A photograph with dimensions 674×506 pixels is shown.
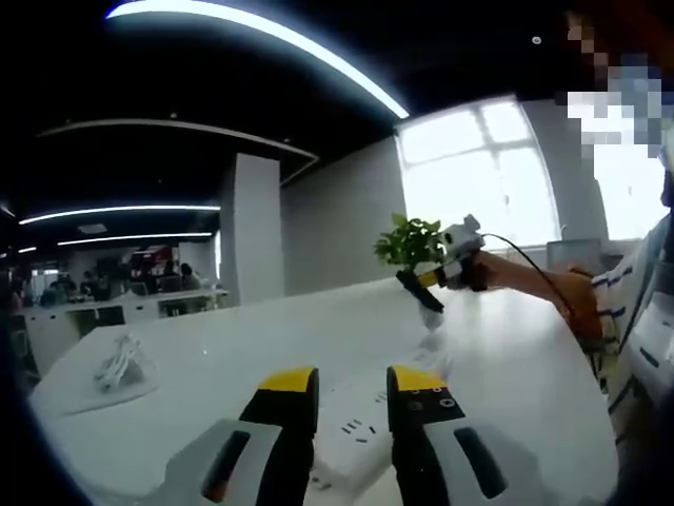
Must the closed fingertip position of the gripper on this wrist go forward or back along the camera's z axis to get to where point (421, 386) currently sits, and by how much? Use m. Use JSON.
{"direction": "back", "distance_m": 0.038}

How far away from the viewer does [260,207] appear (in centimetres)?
275.0

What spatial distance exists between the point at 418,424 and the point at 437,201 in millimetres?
2421

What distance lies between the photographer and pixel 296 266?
3.753 meters

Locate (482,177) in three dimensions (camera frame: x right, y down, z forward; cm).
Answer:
(135.7, -87.4, 180.7)

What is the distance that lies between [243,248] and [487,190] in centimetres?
281.7

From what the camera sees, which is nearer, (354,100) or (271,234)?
(354,100)

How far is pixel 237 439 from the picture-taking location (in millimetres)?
49

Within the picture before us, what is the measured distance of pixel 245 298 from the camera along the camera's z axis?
2.519 m

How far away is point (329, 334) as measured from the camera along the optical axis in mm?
462

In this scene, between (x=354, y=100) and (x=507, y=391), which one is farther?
(x=354, y=100)

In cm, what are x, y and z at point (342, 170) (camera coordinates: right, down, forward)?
(-6.1, -136.0, 300.3)

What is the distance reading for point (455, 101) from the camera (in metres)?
1.794

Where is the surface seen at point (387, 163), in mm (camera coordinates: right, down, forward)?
(498, -1260, 2553)

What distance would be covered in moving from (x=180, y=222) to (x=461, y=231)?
570.5cm

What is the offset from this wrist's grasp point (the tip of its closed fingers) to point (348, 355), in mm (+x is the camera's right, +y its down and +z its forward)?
(4, 94, 213)

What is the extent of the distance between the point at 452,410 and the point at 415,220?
1.049 meters

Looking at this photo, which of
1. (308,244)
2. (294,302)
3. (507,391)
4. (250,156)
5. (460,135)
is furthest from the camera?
(308,244)

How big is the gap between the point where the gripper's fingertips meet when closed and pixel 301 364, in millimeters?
228

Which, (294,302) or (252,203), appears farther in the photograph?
(252,203)

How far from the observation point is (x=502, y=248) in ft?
5.628

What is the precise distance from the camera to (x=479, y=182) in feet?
6.033

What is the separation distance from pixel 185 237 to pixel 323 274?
3699 mm

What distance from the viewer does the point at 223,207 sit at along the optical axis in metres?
2.709

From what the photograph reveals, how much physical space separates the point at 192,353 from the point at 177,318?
0.489 meters

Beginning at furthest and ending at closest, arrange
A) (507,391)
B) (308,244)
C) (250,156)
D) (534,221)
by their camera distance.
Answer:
1. (308,244)
2. (250,156)
3. (534,221)
4. (507,391)

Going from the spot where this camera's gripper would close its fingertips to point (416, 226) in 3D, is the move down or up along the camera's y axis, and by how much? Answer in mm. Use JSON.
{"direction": "up", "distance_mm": 233}
